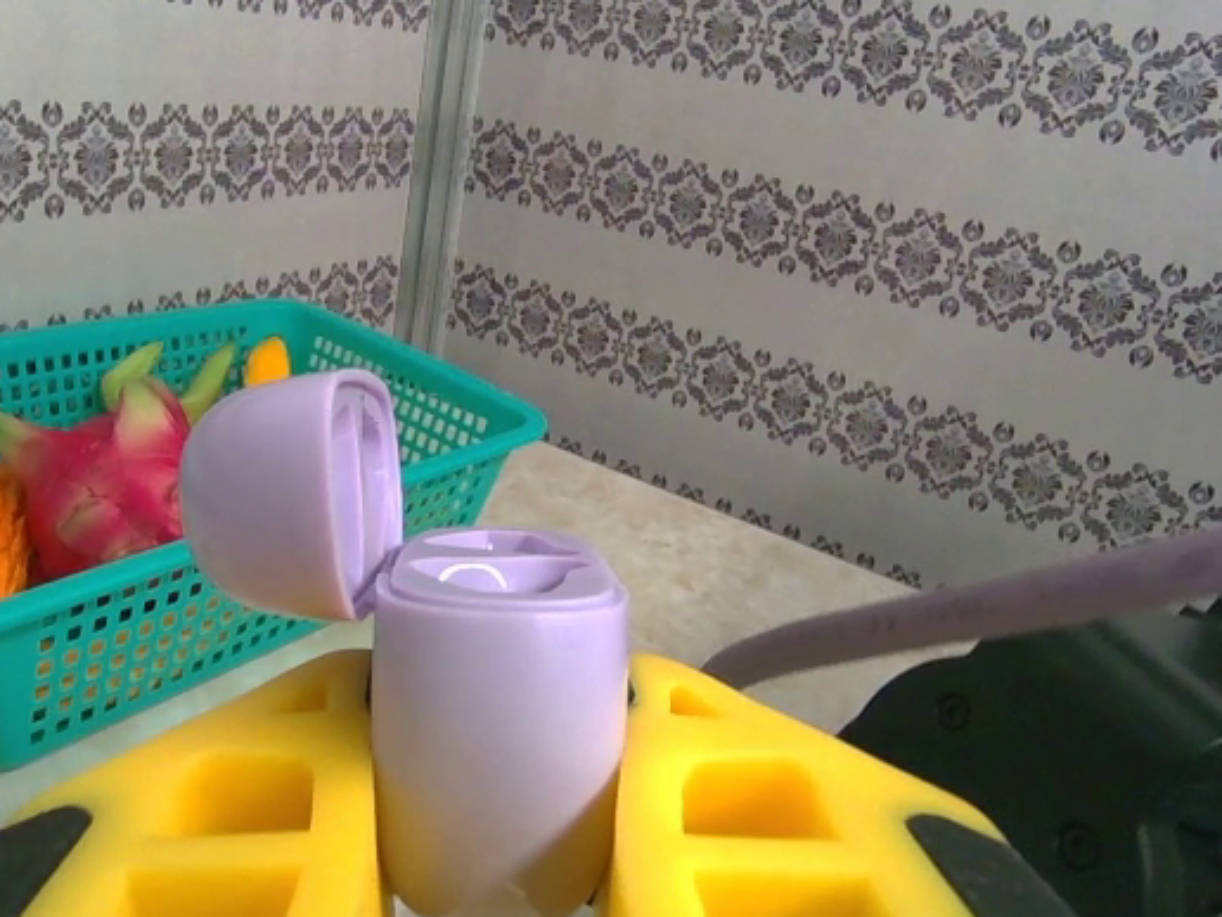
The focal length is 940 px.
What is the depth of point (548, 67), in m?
0.79
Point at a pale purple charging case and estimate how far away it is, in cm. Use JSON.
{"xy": [500, 626], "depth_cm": 6.7}
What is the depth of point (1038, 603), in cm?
10.8
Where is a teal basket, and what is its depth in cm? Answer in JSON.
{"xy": [55, 662], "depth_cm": 35.9}
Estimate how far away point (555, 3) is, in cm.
77.2
